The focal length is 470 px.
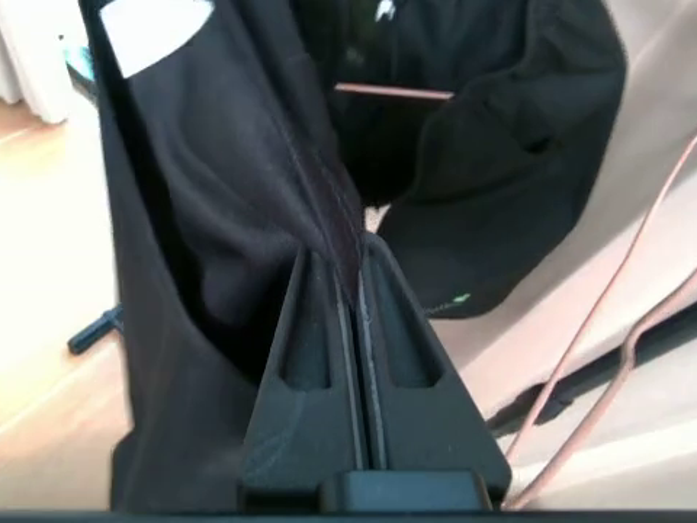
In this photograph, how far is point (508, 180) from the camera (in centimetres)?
43.4

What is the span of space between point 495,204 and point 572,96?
111mm

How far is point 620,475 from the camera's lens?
964mm

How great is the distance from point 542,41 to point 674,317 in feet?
1.449

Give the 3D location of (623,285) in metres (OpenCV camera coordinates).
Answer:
(0.354, 0.031, 0.638)

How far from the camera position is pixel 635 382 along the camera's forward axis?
739 mm

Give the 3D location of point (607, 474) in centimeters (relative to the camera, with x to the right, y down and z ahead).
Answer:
(51.9, 42.8, 98.6)

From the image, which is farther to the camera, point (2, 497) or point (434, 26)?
point (2, 497)

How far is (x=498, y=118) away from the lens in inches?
15.10

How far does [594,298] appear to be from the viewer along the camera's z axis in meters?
0.682

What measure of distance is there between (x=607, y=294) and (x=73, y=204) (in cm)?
127.8

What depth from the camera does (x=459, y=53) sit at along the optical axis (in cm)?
39.5

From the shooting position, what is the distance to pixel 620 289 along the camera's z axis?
64.5 centimetres

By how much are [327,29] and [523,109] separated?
0.545 feet

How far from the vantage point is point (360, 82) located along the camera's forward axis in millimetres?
400

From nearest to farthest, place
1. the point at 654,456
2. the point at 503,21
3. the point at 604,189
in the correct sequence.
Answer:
the point at 503,21 < the point at 604,189 < the point at 654,456

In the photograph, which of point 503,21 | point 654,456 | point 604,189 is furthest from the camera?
point 654,456

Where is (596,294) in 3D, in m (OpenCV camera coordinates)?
(0.338, 0.045, 0.676)

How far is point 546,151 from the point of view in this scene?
1.348 feet

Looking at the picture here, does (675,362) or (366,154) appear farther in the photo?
(675,362)

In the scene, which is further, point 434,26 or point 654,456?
point 654,456

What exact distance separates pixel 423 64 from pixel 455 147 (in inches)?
3.01

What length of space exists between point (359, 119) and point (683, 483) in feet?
2.923
